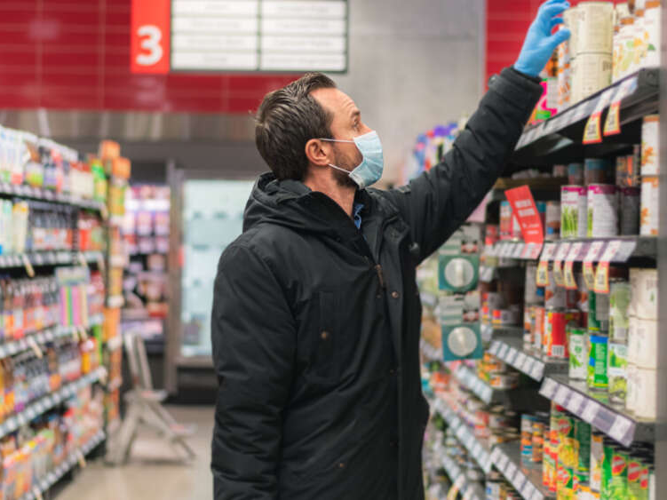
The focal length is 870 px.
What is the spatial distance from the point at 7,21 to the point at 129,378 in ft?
14.1

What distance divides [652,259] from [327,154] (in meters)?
0.93

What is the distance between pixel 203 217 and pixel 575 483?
7994 mm

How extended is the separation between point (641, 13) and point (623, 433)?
1.05 meters

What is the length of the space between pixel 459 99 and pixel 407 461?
23.0 feet

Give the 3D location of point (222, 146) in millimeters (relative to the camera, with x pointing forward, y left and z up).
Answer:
(9682, 1243, 1164)

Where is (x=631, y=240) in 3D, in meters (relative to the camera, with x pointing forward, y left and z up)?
(2.03, -0.70, 0.02)

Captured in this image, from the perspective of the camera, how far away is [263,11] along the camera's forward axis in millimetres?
6943

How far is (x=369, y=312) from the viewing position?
2.23m

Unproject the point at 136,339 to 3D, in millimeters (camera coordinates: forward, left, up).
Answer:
(7761, 1771, -806)

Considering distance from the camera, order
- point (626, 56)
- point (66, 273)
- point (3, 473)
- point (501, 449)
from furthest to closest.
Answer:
1. point (66, 273)
2. point (3, 473)
3. point (501, 449)
4. point (626, 56)

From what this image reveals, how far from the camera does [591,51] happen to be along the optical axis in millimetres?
2515

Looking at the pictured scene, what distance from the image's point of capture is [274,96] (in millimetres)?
2327

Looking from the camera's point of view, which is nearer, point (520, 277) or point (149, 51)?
point (520, 277)

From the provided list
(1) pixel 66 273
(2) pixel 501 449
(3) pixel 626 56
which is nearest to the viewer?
(3) pixel 626 56

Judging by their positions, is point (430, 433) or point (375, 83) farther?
point (375, 83)

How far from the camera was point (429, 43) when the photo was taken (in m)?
8.90

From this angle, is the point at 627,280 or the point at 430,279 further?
the point at 430,279

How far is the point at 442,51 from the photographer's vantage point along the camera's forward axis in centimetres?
889

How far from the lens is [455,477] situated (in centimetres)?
438

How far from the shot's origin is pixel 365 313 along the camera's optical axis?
2237mm

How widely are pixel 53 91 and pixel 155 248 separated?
2.47 m

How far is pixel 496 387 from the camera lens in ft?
12.0
